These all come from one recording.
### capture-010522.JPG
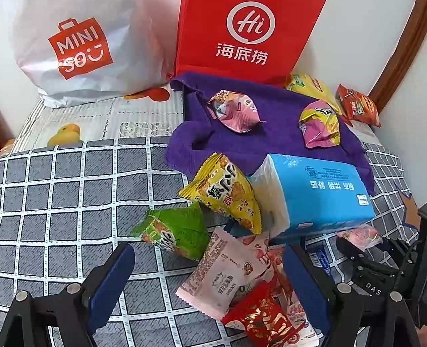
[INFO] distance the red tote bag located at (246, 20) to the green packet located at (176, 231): 13.3in
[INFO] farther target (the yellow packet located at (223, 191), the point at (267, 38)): the point at (267, 38)
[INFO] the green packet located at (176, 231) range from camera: 6.0in
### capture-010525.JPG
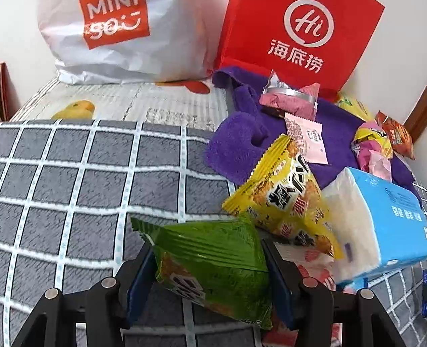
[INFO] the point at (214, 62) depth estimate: 12.9in
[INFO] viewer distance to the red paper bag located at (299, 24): 9.1in
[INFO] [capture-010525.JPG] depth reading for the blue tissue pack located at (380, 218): 4.4in
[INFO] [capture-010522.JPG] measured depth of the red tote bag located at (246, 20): 10.8in
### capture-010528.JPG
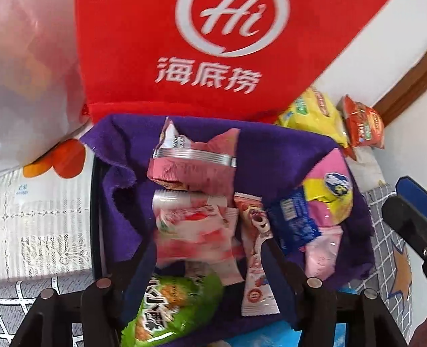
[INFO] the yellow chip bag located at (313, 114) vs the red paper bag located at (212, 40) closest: the red paper bag
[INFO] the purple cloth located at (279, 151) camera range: 10.6in
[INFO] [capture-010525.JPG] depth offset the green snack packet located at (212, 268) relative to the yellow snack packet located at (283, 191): -1.8in
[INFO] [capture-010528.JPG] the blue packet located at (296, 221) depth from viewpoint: 7.6in
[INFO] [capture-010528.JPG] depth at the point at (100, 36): 4.3in
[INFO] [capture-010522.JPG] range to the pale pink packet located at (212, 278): 6.0in
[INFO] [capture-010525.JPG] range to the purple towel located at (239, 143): 6.2in
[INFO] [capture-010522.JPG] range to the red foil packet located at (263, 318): 5.6in
